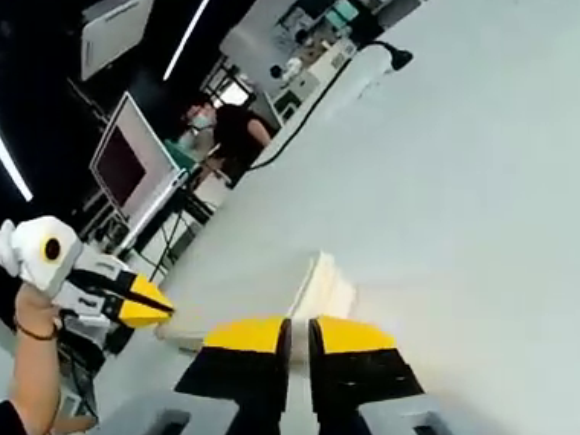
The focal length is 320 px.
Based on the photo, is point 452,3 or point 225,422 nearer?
point 225,422

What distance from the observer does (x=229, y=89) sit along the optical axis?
220.91 inches

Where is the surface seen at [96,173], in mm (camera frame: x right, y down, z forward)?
(-578, -113, 831)

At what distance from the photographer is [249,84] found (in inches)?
222.83

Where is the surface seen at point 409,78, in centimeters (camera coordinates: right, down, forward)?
(11.6, -13.1, 27.2)

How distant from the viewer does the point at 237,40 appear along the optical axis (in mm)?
5388

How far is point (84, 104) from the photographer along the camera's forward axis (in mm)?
758

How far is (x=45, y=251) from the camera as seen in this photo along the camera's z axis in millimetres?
262

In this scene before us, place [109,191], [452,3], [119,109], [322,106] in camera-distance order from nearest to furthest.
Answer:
[452,3] < [322,106] < [119,109] < [109,191]

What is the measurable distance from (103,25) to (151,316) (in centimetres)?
312.8

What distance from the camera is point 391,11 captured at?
4.129 metres

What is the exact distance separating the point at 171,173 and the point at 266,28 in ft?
18.006

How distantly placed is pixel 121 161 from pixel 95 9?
8.522 feet

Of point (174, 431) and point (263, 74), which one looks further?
point (263, 74)

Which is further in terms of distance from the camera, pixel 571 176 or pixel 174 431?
pixel 571 176

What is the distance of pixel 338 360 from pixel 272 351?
1.9cm

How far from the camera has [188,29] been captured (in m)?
4.011

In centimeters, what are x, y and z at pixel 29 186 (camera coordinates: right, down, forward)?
(-377.4, -27.2, 352.4)

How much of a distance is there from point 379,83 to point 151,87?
1.920 metres

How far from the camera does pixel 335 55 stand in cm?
346.7

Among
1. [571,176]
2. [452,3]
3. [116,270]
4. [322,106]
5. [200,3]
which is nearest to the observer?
[571,176]

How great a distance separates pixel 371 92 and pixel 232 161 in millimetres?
2018

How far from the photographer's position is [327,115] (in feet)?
1.444
